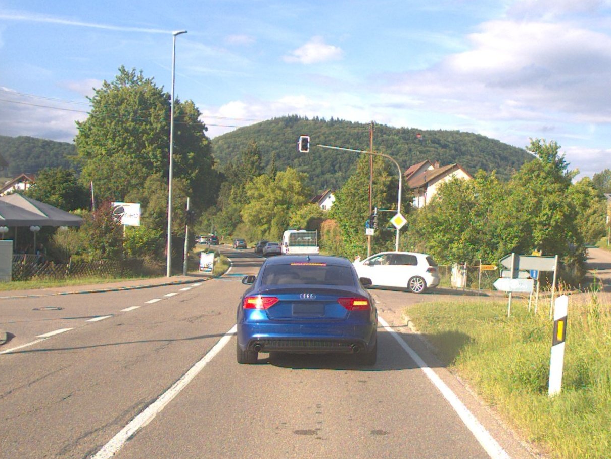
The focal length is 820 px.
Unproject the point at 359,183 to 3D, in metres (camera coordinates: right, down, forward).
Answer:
(4.09, -3.33, 61.99)

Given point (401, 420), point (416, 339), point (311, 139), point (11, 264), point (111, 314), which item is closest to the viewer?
point (401, 420)

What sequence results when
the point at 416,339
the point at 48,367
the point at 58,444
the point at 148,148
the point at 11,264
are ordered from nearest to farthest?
the point at 58,444 < the point at 48,367 < the point at 416,339 < the point at 11,264 < the point at 148,148

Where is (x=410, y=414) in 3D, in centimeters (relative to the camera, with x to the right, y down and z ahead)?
(98, 165, 757)

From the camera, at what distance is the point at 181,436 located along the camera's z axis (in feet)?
21.8

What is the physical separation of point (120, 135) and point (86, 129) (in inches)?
197

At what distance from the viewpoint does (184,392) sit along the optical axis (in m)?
8.65

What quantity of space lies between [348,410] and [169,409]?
5.51 feet

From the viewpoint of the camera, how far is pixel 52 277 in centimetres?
3348

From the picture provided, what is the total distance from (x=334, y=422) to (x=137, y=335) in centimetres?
816

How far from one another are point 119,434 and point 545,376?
4481 millimetres

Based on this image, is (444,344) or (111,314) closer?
(444,344)

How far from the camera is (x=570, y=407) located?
683cm

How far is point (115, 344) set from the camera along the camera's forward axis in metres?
13.2

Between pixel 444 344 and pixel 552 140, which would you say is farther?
pixel 552 140

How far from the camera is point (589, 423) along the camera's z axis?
20.8 ft

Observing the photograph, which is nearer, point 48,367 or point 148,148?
point 48,367

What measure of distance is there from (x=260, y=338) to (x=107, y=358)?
9.82ft

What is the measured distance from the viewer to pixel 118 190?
64494mm

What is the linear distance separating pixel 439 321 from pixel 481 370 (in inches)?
273

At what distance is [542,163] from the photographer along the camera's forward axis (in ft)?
121

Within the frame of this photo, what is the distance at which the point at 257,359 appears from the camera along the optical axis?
1026 centimetres

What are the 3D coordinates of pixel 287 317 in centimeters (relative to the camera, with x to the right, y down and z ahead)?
(-21, 100, 977)
